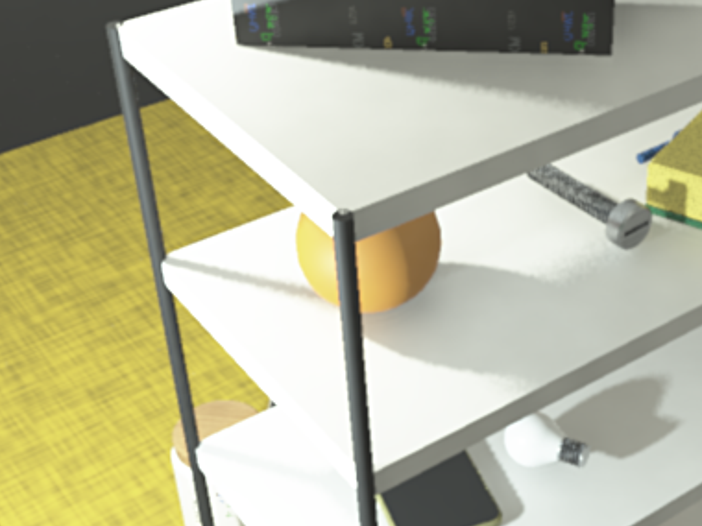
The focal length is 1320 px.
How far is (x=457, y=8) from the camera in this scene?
0.677m

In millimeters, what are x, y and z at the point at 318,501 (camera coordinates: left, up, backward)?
(20, -154, -869)

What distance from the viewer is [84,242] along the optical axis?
144.6 centimetres

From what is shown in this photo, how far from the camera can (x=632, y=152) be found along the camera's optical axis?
2.946 ft

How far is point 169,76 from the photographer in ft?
2.286

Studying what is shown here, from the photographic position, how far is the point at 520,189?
2.850ft

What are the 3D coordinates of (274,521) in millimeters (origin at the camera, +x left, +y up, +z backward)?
(48, -165, -857)

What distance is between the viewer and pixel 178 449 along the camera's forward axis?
100.0cm

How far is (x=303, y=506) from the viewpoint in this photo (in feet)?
2.840

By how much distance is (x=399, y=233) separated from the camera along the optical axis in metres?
0.724

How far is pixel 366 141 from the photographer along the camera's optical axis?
2.042 feet

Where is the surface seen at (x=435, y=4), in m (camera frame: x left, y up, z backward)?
(-0.043, 0.133, -0.678)
